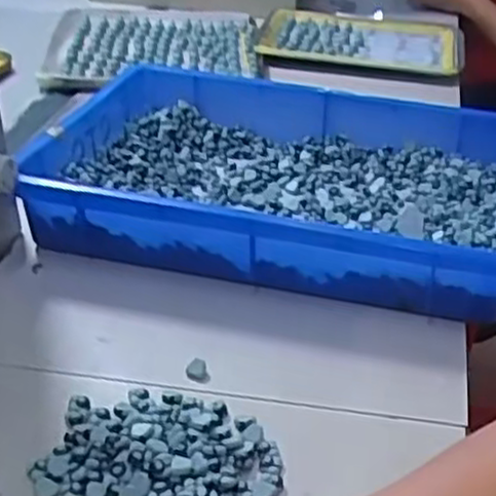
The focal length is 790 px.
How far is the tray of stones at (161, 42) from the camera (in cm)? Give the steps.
Edge pixels: (45, 53), (253, 36)
Physical span ≈ 24.9 cm
Span in pixels = √((253 - 45)² + (53 - 36)²) = 209 px
Distance = focal length × physical span / span in pixels = 790 × 24.9 / 209 = 94.1 cm
